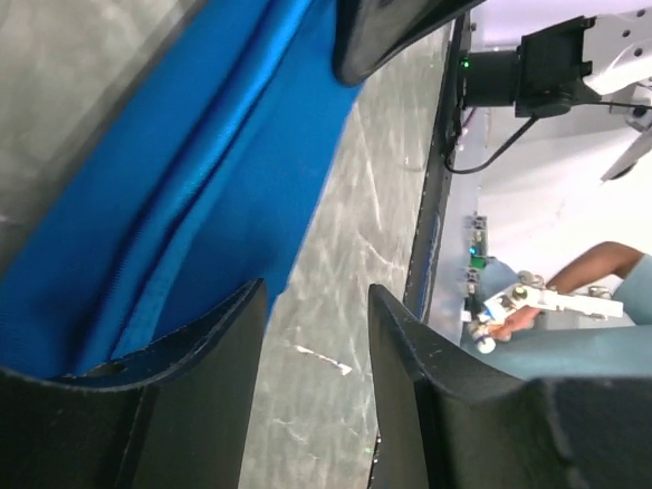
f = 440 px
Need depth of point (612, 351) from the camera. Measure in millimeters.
approximately 929 mm
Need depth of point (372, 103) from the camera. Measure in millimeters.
approximately 267 mm
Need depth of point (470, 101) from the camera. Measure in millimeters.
approximately 504 mm
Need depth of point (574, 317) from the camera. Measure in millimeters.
approximately 961 mm
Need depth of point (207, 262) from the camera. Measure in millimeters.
approximately 133 mm
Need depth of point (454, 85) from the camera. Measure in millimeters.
approximately 487 mm
